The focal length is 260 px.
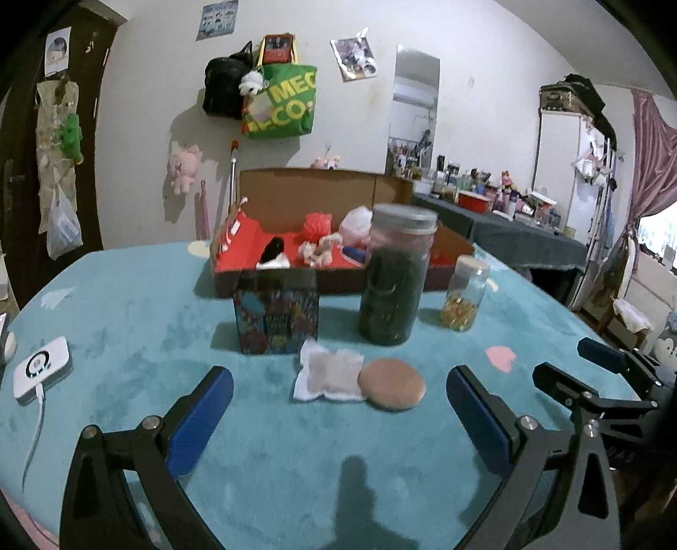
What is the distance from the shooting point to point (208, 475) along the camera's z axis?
11.3 centimetres

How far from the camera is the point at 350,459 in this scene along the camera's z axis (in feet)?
0.458

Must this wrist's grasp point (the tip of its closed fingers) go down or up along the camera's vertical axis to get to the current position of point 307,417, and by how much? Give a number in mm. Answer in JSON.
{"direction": "down", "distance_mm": 52}

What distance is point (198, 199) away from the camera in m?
1.164

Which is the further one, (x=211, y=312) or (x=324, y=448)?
(x=211, y=312)

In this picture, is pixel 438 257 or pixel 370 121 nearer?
pixel 438 257

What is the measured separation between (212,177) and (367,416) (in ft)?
4.457

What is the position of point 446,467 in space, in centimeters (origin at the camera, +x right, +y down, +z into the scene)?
(7.1, 11.5, 13.3)

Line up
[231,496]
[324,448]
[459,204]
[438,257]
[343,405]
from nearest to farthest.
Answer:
[231,496] → [324,448] → [343,405] → [438,257] → [459,204]

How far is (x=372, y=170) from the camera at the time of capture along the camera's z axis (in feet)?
4.259

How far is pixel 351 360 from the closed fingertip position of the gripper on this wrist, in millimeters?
85

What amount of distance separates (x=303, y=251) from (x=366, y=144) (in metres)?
1.141

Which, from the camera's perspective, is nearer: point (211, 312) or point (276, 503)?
point (276, 503)

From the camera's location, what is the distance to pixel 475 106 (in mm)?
1176

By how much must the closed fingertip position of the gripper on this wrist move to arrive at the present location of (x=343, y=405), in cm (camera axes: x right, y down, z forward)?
(0.3, 4.7, 4.8)

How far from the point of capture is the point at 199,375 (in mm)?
183

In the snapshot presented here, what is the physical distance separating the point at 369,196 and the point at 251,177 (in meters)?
0.246

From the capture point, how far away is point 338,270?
29.7cm

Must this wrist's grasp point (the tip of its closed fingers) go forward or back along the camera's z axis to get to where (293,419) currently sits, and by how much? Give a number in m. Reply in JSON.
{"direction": "forward", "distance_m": 0.033}

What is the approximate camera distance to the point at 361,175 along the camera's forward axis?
0.495 m

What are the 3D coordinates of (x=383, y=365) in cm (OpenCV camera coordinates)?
(3.6, 5.9, 20.8)

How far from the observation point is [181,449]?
0.060 meters

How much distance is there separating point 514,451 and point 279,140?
1.391m

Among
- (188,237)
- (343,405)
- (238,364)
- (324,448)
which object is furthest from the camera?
(188,237)

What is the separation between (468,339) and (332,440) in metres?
0.188

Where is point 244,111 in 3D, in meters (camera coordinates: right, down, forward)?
(-0.414, -0.794, 0.873)

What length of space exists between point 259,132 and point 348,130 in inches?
18.65
